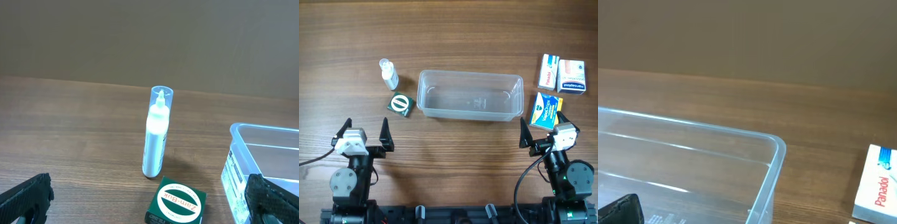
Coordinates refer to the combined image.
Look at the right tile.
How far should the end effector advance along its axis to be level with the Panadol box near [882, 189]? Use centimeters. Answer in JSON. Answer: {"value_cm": 17.0}
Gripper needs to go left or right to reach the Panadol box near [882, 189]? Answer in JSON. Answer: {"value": "right"}
